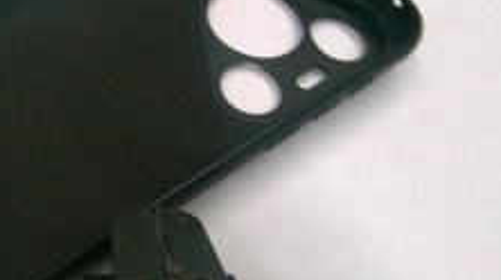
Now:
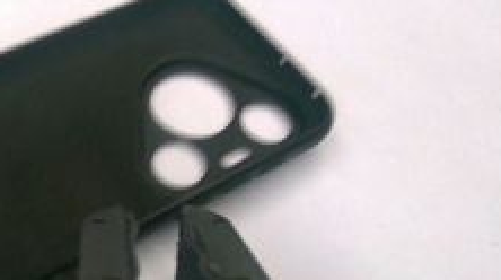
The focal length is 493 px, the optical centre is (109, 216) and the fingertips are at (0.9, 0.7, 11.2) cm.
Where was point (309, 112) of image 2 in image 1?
[389, 25]
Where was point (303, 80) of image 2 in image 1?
out of view
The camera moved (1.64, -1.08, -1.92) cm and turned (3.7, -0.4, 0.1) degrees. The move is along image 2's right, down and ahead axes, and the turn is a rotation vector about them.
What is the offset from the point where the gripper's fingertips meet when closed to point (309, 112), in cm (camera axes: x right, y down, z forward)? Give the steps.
In image 1: (389, 25)
Lens distortion: small
Without the rotation = (389, 25) rotated by (-3.7, 0.4, -0.1) degrees = (387, 60)
Disparity in x = 387 - 309 = 78 px
Pixels from centre = 387 - 109 = 278 px
Depth = (focal length × move right - pixels from centre × move ahead) / disparity = (493 × 1.64 - 278 × (-1.92)) / 78 = (808.52 - (-533.76)) / 78 = 1342.28 / 78 = 17.2 cm
Right of the camera = (x - centre x) × depth / focal length = (309 - 109) × 17.2 / 493 = 7.0 cm
Down from the camera = (y - centre y) × depth / focal length = (112 - 216) × 17.2 / 493 = -3.6 cm
Offset = (right, down, depth) - fingertips = (7.0, -3.6, 17.2) - (0.9, 0.7, 11.2) = (6.1, -4.3, 6.0) cm
If I closed now, would that point be between the fingertips? no
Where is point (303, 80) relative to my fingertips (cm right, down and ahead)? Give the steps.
In image 1: out of view, so can't triangulate
Estimated depth ≈ 16.8 cm
Right of the camera = (x - centre x) × depth / focal length = (303 - 109) × 16.8 / 493 = 6.6 cm
Down from the camera = (y - centre y) × depth / focal length = (80 - 216) × 16.8 / 493 = -4.6 cm
Offset = (right, down, depth) - fingertips = (6.6, -4.6, 16.8) - (0.9, 0.7, 11.2) = (5.7, -5.3, 5.6) cm
If I closed now, would that point be between the fingertips? no
